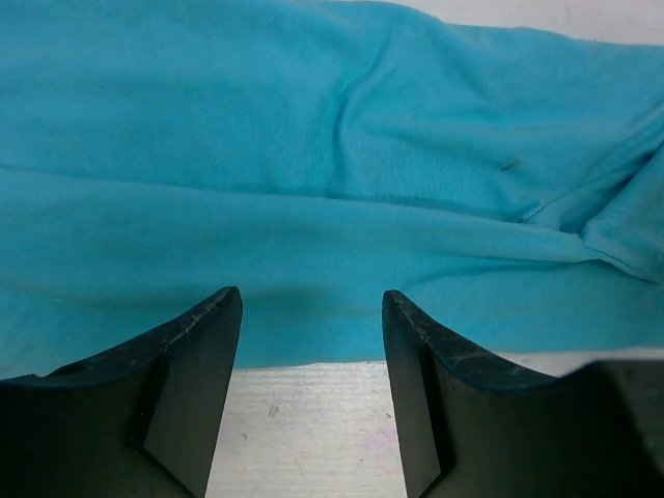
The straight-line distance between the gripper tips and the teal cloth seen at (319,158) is 8.7 centimetres.
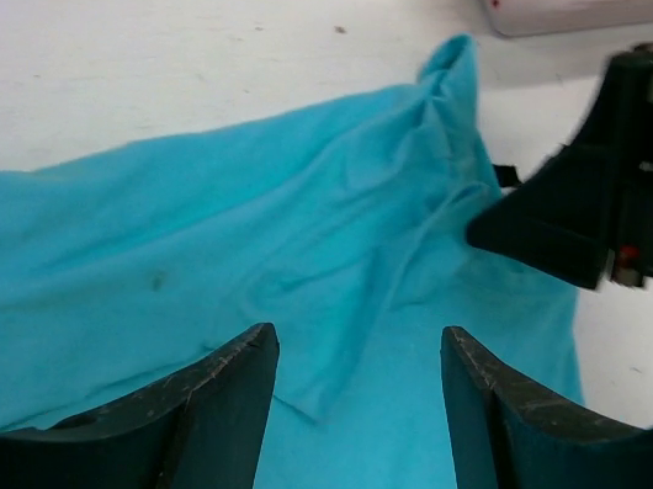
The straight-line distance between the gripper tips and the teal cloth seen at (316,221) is 14.7 centimetres.
